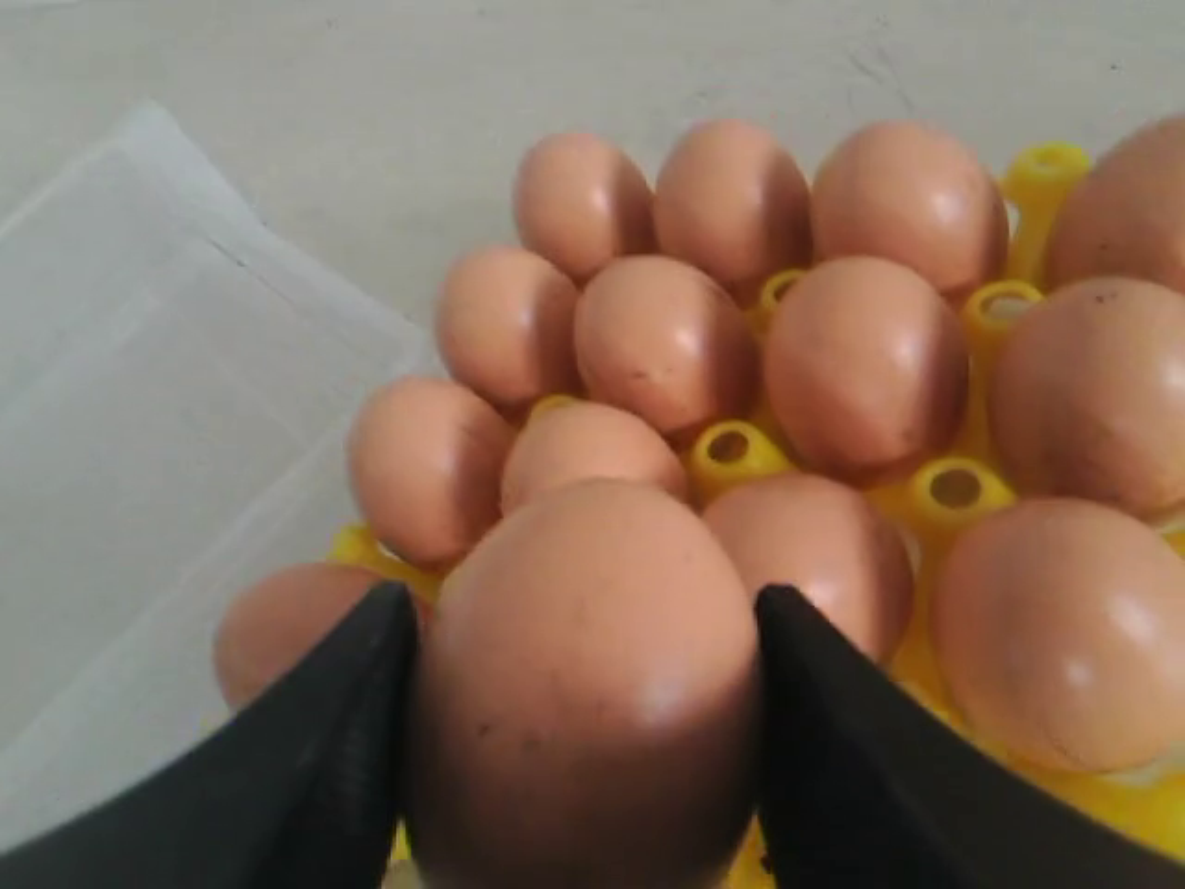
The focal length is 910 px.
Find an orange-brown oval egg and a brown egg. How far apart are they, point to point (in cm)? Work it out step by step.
Orange-brown oval egg: pixel (430, 445), depth ≈ 21.4 cm
Brown egg: pixel (582, 749), depth ≈ 8.8 cm
Offset in the image plane ≈ 4.4 cm
Depth offset = 21.4 - 8.8 = 12.6 cm
Straight-line distance = √(offset in the image plane² + depth offset²) = √(4.4² + 12.6²) = 13.3 cm
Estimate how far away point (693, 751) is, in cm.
9.1
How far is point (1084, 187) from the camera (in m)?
0.203
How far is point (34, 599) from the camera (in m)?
0.325
